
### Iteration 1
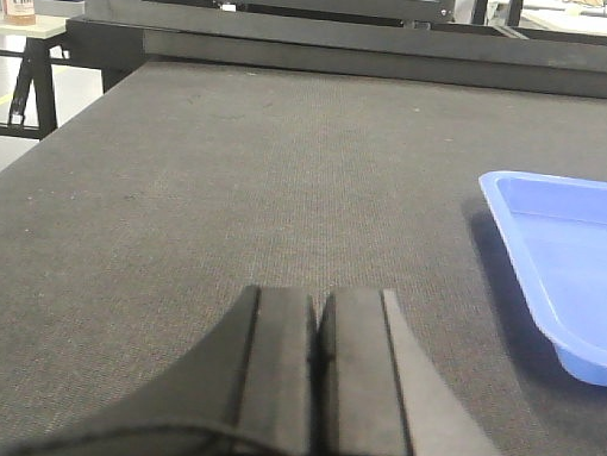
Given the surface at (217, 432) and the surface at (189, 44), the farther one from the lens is the surface at (189, 44).

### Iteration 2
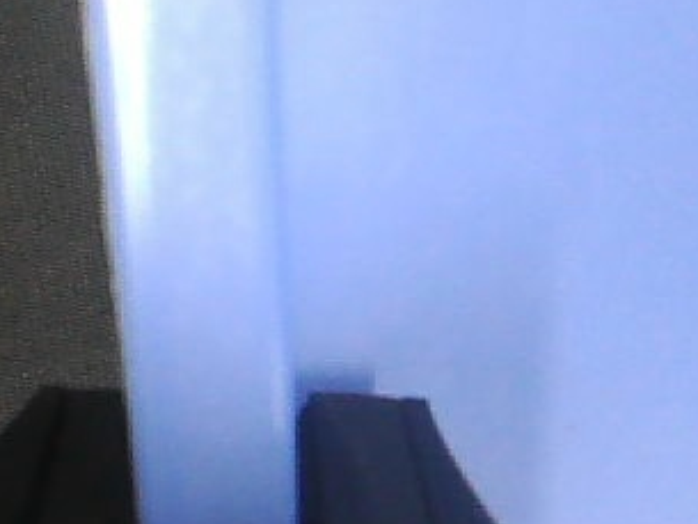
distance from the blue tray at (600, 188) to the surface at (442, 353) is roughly 30 millimetres

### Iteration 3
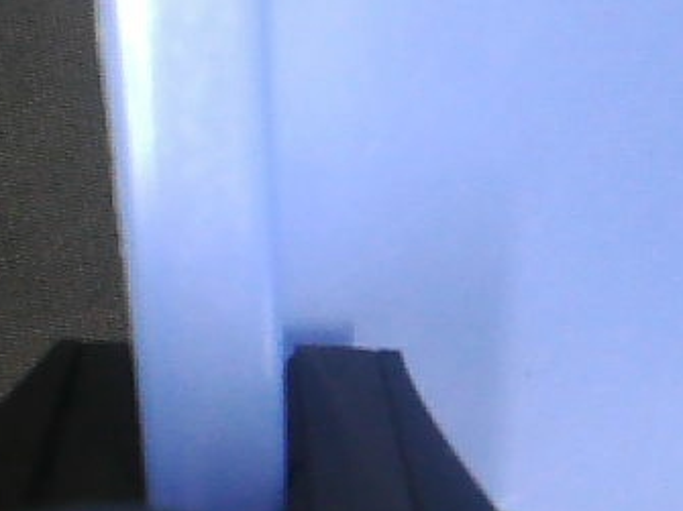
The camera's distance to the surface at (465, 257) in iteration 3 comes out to 149 millimetres.
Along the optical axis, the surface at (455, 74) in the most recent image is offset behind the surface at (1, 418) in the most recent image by 48 millimetres.
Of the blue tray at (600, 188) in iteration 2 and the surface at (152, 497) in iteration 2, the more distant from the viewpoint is the blue tray at (600, 188) in iteration 2.
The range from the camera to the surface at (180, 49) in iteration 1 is 883 millimetres.
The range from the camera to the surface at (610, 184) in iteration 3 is 149 millimetres.
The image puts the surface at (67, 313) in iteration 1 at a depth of 337 millimetres.
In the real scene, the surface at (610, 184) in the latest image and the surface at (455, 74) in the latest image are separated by 28 millimetres, point to point.
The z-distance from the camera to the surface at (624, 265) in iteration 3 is 155 millimetres.
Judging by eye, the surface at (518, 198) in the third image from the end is 508 millimetres from the camera.
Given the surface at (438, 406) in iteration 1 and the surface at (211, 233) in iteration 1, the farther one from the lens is the surface at (211, 233) in iteration 1.
